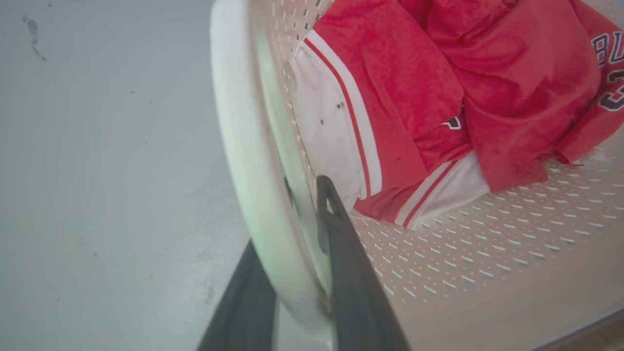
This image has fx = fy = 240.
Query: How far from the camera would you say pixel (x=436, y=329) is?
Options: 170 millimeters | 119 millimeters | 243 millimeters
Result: 119 millimeters
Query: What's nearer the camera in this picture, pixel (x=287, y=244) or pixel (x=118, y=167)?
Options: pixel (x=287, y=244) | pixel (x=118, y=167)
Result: pixel (x=287, y=244)
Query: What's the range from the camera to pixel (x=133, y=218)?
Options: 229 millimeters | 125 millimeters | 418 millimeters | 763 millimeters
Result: 229 millimeters
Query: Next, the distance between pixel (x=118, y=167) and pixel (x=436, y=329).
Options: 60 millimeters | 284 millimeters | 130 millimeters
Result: 284 millimeters
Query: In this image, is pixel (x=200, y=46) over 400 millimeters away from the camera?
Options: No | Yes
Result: No
